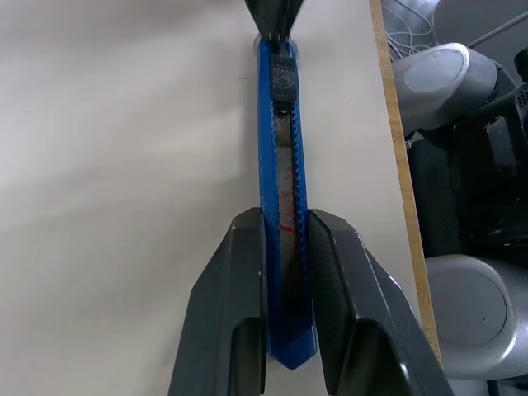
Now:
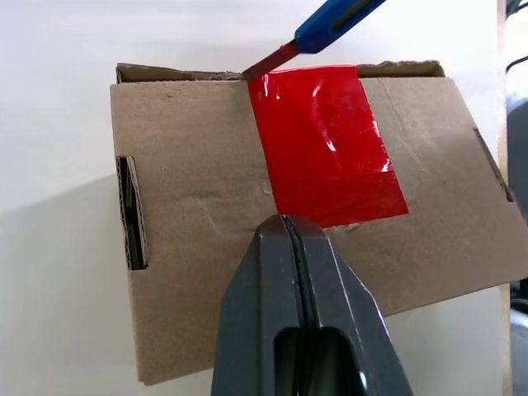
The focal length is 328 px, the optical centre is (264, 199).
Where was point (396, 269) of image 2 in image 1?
out of view
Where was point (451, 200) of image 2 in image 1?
out of view
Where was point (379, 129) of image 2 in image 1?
out of view
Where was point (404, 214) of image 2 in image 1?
out of view
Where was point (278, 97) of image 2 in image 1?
out of view
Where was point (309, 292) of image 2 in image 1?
on the gripper
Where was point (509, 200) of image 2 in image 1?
out of view
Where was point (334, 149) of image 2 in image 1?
out of view
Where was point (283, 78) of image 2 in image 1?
out of view
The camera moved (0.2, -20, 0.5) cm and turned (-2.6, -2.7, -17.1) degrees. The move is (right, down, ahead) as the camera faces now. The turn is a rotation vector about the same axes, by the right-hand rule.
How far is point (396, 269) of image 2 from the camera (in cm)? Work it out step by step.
Match in image 1: out of view, so can't triangulate
Depth by eye: about 10.5 cm
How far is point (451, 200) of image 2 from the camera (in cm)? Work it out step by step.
Match in image 1: out of view, so can't triangulate
Depth by eye: about 11.9 cm
